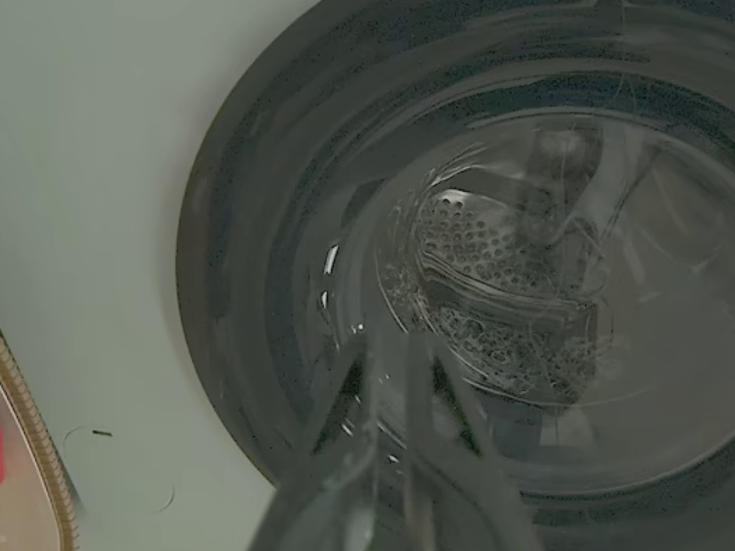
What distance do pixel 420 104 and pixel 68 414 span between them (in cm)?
43.7

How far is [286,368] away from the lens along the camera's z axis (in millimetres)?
490

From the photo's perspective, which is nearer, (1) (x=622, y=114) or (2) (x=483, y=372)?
(1) (x=622, y=114)

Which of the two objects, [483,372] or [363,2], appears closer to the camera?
[363,2]

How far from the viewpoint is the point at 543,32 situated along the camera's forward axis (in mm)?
356

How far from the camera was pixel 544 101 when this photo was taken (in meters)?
0.386

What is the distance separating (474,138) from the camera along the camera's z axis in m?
0.413

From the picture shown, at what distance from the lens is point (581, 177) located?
42.8 cm

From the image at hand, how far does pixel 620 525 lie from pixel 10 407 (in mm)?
441

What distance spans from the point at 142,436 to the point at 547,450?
35.4 cm

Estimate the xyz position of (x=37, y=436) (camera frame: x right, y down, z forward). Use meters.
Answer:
(-0.220, 0.108, 0.453)

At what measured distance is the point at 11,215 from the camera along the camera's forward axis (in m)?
0.521

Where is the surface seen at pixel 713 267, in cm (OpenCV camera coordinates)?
(21.6, -0.5, 42.0)

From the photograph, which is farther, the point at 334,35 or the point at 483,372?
the point at 483,372

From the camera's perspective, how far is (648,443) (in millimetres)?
490

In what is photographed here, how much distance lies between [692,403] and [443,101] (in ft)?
0.892

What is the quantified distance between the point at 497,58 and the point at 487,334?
215mm

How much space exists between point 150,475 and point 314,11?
0.459m

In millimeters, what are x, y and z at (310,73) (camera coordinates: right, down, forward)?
(-30, -109, 384)

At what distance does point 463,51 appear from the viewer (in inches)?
14.55

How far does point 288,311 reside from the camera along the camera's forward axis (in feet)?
1.544
